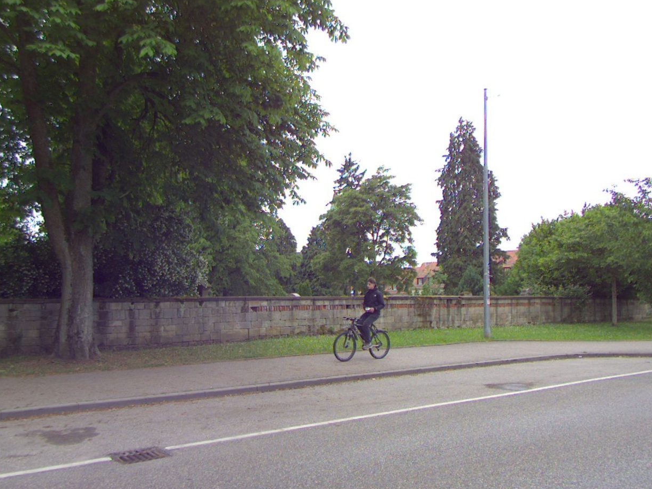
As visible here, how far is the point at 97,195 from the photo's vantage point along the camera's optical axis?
1263cm

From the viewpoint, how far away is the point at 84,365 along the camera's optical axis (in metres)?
9.95

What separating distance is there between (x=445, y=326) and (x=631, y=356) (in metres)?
7.43

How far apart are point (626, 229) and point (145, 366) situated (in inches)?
758

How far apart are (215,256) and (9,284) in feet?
79.2

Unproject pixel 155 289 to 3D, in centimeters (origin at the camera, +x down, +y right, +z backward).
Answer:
(125, -493, -1477)

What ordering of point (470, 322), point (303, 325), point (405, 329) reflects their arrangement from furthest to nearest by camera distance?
point (470, 322)
point (405, 329)
point (303, 325)

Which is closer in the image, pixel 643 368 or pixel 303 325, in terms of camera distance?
pixel 643 368

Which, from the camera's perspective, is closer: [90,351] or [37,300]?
[90,351]

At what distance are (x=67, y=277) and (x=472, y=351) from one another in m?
9.91

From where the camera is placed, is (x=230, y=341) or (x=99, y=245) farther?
(x=230, y=341)

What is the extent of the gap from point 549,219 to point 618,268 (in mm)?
7436

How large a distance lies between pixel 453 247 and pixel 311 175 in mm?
44595

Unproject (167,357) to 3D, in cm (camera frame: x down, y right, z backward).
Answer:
(243, -357, -1142)

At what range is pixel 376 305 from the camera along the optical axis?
12.9 m

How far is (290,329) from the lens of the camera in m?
17.0

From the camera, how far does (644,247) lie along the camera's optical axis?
2220 cm

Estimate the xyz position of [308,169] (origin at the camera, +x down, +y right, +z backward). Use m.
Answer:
(-1.87, -0.50, -13.99)

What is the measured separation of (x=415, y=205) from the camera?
59301mm

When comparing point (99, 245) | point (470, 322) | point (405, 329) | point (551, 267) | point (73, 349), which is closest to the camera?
point (73, 349)

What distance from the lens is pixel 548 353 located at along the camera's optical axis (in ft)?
47.5

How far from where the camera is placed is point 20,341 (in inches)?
473

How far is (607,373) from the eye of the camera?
10887 mm
